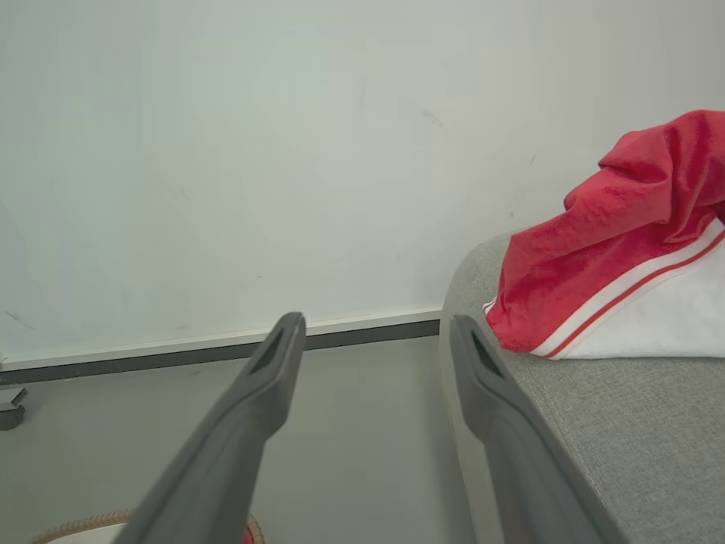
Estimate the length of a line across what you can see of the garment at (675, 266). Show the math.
Real span: about 13.5 cm
Opposite edges: (674, 120), (677, 355)
Span in pixels = sqrt((677 - 674)^2 + (355 - 120)^2) = 235 px
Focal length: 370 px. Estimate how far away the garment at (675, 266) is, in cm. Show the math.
Distance from the camera = focal length * real span / span in pixels = 370 * 13.5 / 235 = 21.3 cm
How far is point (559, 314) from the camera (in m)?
0.250
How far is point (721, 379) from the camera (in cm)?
20.1
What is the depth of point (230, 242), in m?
0.664
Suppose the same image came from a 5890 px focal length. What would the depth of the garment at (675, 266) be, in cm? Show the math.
Distance from the camera = focal length * real span / span in pixels = 5890 * 13.5 / 235 = 338.4 cm
